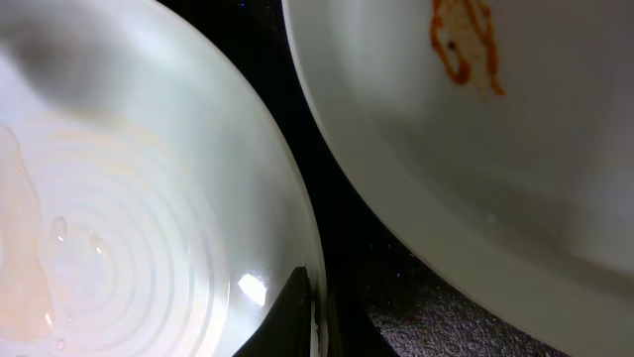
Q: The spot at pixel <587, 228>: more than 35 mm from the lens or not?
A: Yes
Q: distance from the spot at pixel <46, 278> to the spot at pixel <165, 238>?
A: Around 55 mm
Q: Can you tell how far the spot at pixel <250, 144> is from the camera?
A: Around 95 mm
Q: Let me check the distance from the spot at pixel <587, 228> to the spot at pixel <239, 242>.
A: Around 92 mm
